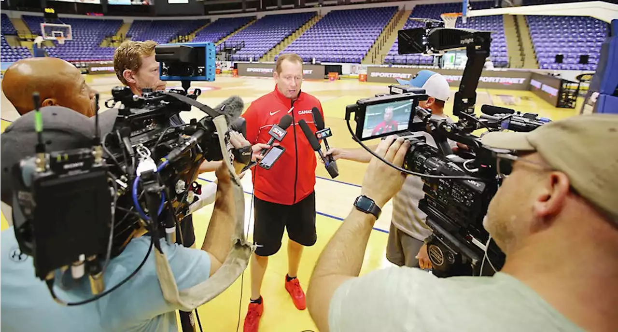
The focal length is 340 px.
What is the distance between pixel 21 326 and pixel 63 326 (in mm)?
104

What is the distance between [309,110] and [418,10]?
19958 mm

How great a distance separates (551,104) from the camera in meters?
8.79

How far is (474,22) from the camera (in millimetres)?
16953

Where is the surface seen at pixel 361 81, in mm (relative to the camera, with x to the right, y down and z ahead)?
(2197, -3534, 14469)

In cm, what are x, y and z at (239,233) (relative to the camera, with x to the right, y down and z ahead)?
(-22, 22, 111)

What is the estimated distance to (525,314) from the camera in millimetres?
592

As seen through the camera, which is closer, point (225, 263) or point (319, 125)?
point (225, 263)

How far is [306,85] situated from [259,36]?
36.3ft

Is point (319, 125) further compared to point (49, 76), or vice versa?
point (319, 125)

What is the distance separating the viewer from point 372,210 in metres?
1.08

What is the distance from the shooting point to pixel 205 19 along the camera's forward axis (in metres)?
27.2

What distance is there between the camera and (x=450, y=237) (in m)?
1.12

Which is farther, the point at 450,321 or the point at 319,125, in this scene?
the point at 319,125

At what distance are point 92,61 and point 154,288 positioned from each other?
22.5 meters

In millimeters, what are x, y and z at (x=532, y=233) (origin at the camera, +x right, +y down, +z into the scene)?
(439, 132, 678)

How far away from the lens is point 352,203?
3.79 m

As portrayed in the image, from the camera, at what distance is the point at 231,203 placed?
118 centimetres

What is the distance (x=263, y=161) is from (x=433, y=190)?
3.45 feet

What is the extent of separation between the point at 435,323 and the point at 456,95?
1313mm

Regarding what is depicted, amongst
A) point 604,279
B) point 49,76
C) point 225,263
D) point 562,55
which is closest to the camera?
point 604,279

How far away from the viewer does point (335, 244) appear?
0.99 m

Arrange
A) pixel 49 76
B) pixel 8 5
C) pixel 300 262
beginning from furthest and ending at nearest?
1. pixel 8 5
2. pixel 300 262
3. pixel 49 76
